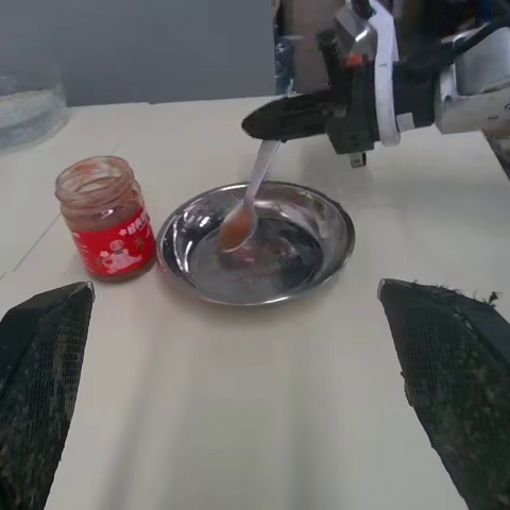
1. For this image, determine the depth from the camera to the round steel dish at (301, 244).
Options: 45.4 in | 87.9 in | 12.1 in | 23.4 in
12.1 in
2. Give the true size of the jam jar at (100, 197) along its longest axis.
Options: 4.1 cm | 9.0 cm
9.0 cm
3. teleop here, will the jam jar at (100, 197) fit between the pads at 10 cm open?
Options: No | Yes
Yes
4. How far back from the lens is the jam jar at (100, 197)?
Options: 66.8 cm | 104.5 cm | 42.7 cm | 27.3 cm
27.3 cm
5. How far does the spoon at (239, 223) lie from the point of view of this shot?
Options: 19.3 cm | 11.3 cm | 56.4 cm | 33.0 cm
33.0 cm
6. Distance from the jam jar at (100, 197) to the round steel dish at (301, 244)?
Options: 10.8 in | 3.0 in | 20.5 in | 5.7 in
5.7 in
